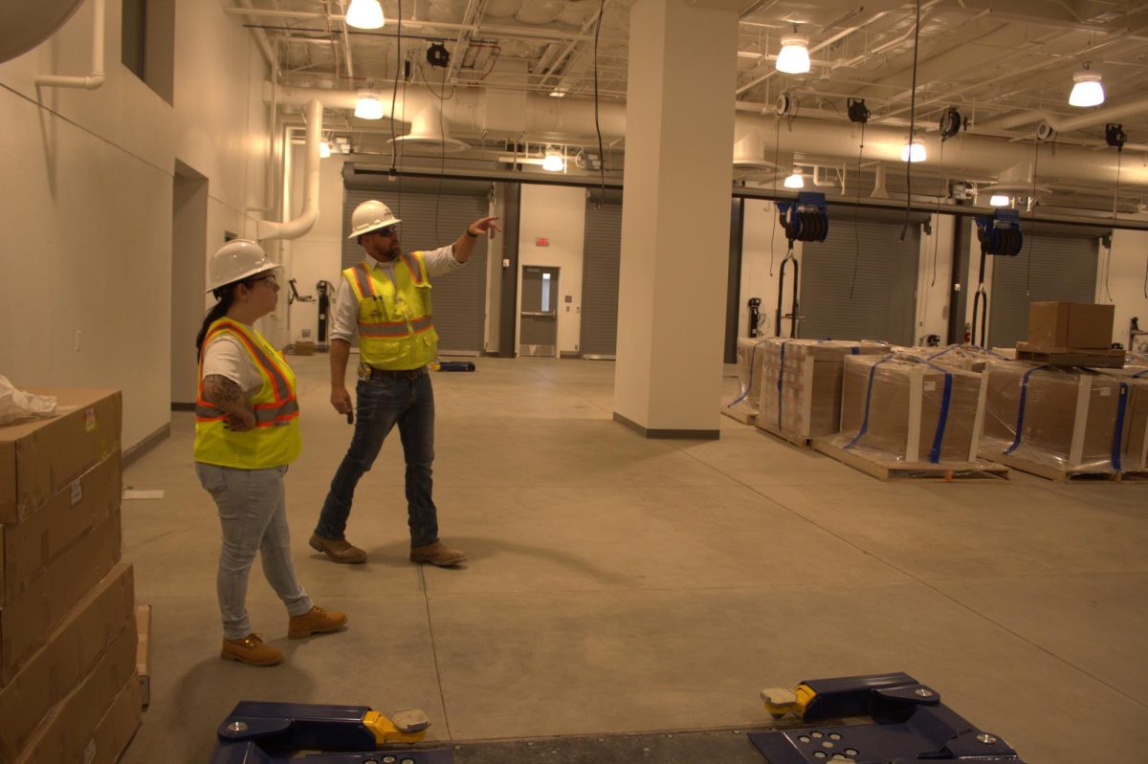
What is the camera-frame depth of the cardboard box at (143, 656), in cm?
304.3
